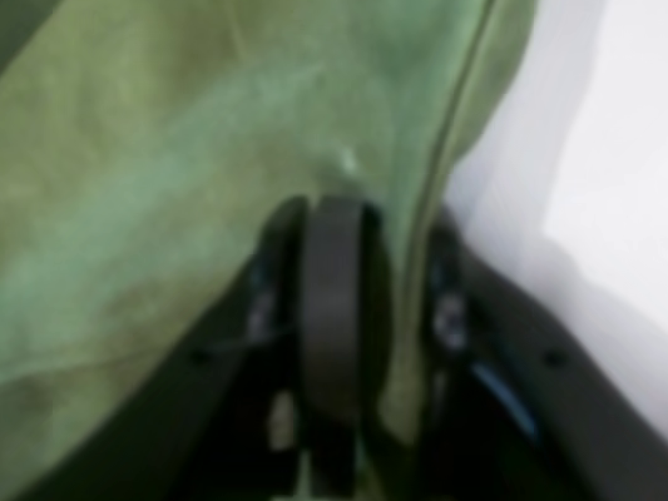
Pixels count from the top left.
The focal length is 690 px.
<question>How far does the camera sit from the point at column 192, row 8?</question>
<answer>11.8 cm</answer>
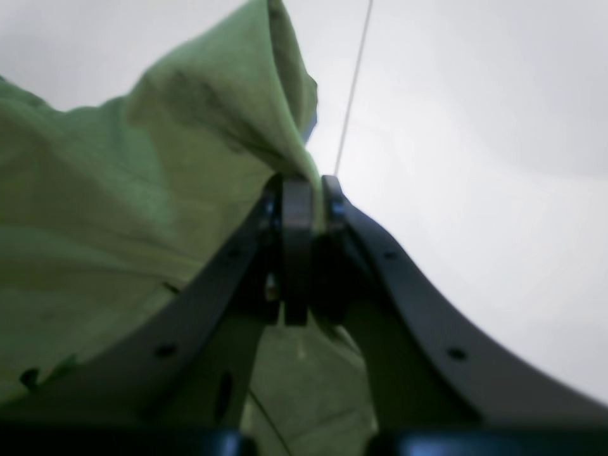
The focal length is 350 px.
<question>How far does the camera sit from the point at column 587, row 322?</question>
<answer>18.7 cm</answer>
